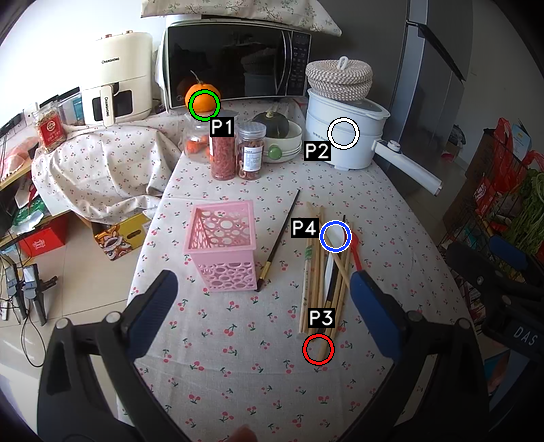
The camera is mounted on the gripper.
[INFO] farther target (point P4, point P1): point P1
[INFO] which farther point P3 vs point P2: point P2
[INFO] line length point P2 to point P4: 262 mm
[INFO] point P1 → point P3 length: 501 mm
